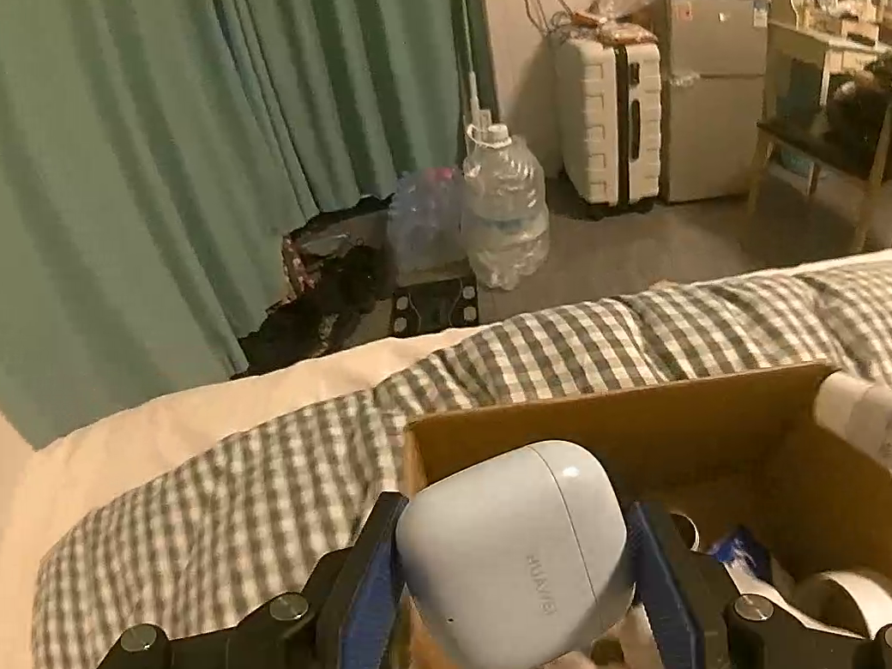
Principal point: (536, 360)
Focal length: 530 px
1. Give the 3D coordinates of the bottle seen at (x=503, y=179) relative to the camera origin, in m, with the axis convention x right, y up, z backward.
-0.040, 0.540, -1.408
